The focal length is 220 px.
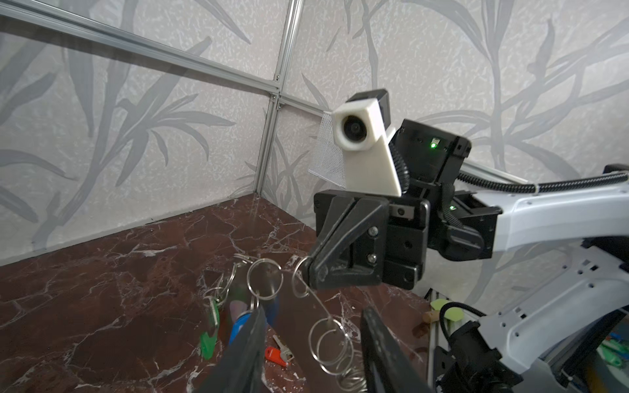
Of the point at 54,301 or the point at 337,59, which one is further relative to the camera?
the point at 337,59

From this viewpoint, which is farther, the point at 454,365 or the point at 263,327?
the point at 454,365

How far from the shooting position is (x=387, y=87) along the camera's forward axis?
65.5cm

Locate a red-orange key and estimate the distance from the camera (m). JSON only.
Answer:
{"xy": [276, 354], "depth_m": 0.391}

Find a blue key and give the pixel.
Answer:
(239, 323)

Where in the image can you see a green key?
[205,338]

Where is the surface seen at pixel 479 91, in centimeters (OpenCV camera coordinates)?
(41.9, -24.4, 55.6)

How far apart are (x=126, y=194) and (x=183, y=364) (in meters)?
0.413

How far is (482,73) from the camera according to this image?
54.8 cm

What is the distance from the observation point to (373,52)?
0.656 meters

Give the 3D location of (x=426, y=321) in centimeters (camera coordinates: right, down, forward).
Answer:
(28.3, 29.4, 55.1)

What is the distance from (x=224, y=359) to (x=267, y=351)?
1.285 feet

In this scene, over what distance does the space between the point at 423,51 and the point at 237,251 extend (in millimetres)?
707

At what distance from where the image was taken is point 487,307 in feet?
2.089

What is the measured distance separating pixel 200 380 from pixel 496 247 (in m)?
0.437

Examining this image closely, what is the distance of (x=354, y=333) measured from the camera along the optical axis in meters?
0.478

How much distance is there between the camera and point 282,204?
3.039ft

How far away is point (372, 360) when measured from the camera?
78mm

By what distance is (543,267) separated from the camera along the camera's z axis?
0.562 metres

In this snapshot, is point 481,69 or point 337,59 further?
point 337,59
